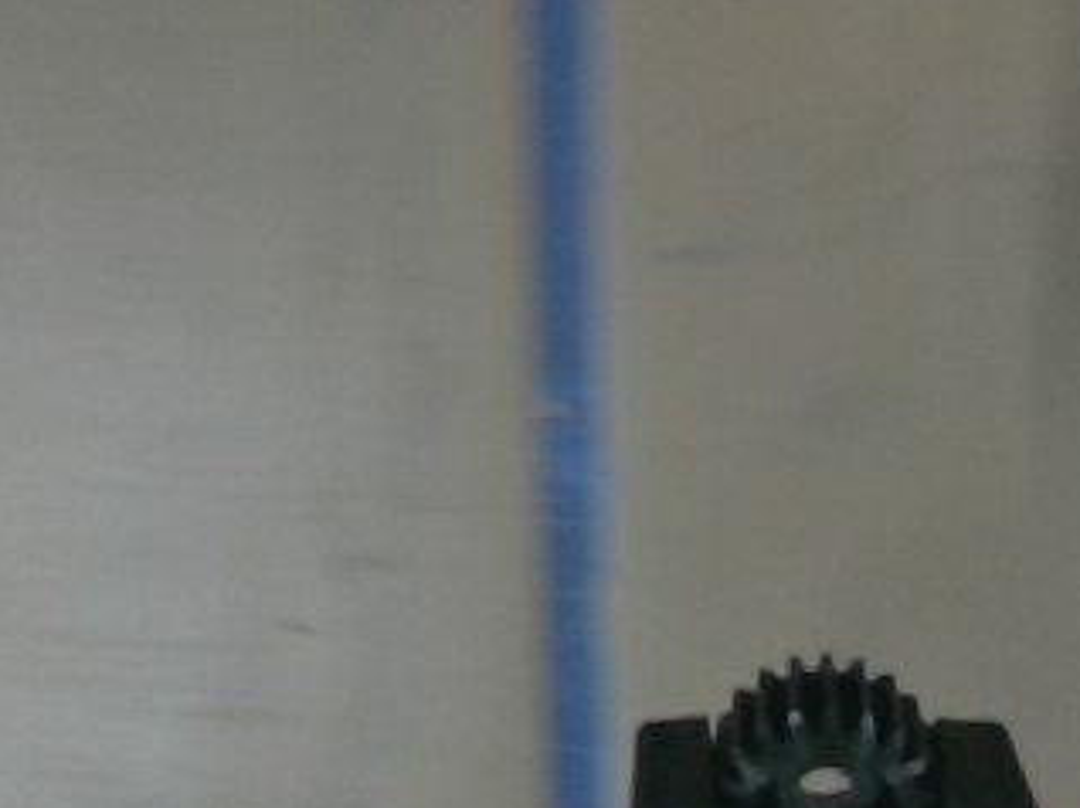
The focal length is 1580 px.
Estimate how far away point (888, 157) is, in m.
0.234
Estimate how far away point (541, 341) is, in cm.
24.0
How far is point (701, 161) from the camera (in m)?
0.235
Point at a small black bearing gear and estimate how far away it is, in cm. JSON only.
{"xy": [826, 799], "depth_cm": 14.9}
